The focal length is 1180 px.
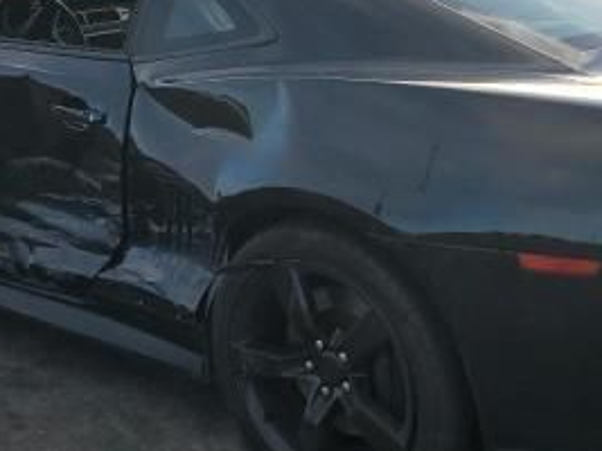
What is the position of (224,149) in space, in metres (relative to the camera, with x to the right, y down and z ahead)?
(-0.20, -0.20, 3.05)

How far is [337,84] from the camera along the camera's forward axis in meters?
2.86

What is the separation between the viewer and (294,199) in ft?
9.38

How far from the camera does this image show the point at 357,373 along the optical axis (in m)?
2.90

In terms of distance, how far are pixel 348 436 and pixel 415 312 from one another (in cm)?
48

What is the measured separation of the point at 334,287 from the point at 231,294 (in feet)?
0.96

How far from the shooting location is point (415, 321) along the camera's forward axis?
2724mm

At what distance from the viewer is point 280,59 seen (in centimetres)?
300

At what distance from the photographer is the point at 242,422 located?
3.16 m

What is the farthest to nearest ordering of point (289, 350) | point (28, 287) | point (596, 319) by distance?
point (28, 287)
point (289, 350)
point (596, 319)

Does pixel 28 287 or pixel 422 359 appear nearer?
pixel 422 359

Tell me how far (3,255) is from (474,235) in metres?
1.69

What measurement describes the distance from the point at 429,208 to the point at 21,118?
1.46 m

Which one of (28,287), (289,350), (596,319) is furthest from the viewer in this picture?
(28,287)

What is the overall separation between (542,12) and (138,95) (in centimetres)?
112

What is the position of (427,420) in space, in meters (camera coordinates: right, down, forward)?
(0.29, 0.45, 2.77)

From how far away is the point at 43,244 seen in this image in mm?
3541

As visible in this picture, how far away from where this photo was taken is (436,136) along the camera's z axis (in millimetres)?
2653

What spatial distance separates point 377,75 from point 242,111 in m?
0.39

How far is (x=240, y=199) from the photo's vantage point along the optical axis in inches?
117

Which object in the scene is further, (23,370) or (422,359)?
(23,370)

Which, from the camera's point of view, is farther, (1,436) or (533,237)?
(1,436)

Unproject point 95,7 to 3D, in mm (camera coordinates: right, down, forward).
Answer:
(-633, -670, 3610)
